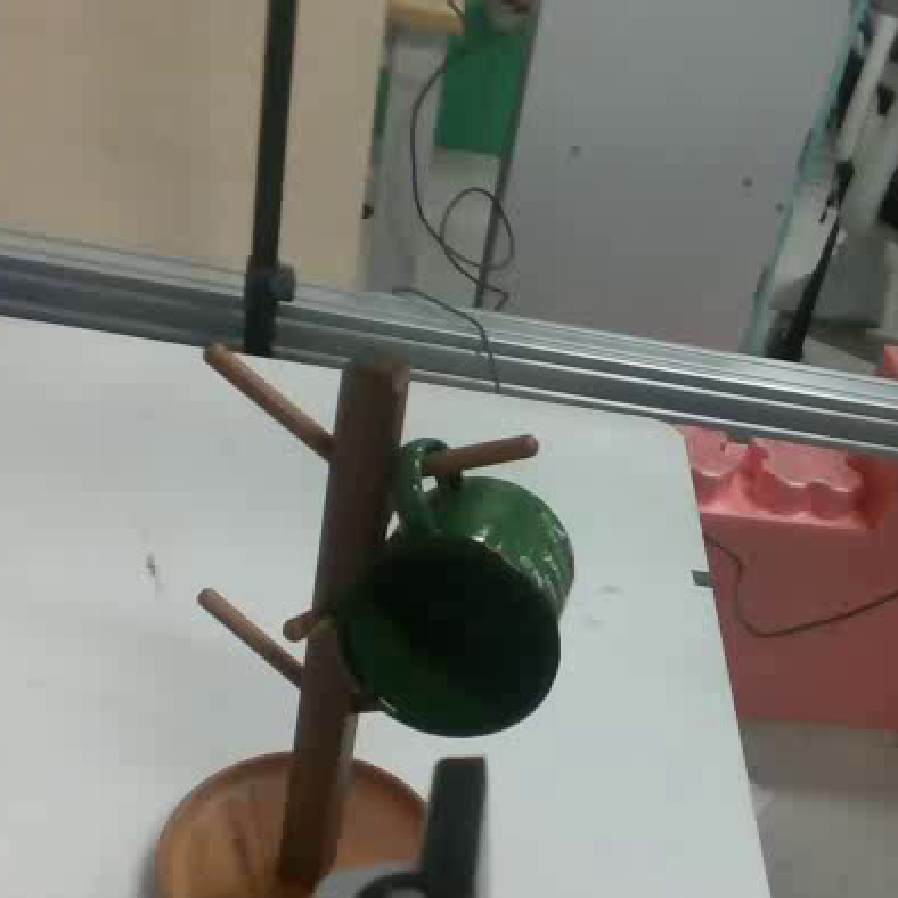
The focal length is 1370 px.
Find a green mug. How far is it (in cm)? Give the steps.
Position in the image: (447, 625)
Edges: (412, 726), (510, 483)
Size in pixels = √((510 - 412)² + (726 - 483)²) = 262 px
Physical size ≈ 10.7 cm
Depth = focal length · physical size / size in pixels = 1370 · 10.7 / 262 = 56.0 cm
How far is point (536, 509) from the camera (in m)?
0.568
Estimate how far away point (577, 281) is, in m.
1.493
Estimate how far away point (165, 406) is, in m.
1.019
